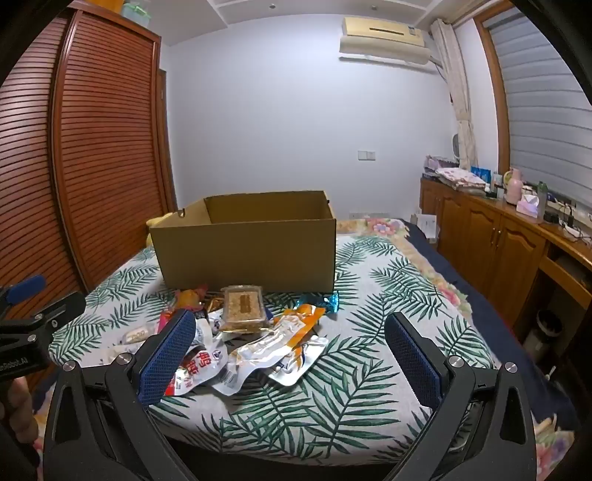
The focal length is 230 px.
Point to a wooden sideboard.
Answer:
(518, 241)

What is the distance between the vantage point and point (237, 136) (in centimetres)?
193.5

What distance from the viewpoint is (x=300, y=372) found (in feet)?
0.681

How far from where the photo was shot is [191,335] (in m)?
0.098

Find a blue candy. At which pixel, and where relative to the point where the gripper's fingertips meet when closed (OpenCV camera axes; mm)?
(320, 302), offset (43, 44, 185)

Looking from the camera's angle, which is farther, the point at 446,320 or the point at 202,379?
the point at 446,320

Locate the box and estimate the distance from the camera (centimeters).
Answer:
(252,244), 32.5 centimeters

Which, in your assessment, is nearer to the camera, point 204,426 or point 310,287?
point 204,426

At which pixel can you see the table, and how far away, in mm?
(364, 351), 236 mm

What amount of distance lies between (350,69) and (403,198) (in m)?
1.387

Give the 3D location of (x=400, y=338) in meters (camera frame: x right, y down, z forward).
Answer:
(0.050, 0.042, 0.088)

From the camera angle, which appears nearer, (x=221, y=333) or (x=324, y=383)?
(x=324, y=383)

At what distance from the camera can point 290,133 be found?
1.903 metres

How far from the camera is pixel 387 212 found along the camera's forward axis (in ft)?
7.025

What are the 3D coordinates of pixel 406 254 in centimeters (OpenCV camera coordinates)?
(56.7, 4.3, 100.8)

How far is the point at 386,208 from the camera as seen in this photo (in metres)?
2.127

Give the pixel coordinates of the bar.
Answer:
(244, 305)

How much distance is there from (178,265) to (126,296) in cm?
14.5

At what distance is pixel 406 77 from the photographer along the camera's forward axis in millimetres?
1556

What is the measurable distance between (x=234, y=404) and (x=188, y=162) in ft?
7.667

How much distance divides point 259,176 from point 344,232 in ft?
3.778

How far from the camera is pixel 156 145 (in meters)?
1.062
